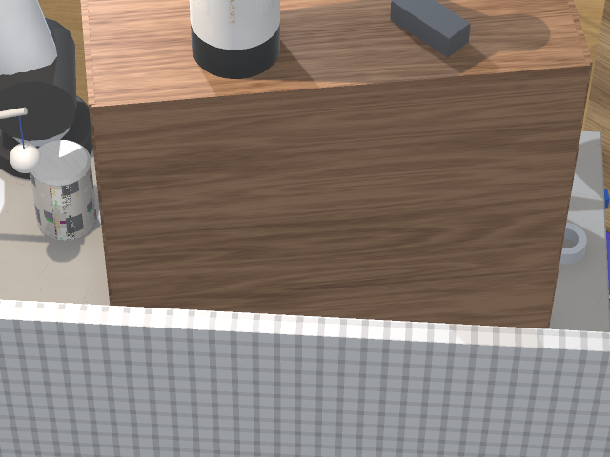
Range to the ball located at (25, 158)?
2.27 meters
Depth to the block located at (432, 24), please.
1.98 meters
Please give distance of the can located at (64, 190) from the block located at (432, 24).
0.61 meters
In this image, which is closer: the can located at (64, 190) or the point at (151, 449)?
the point at (151, 449)
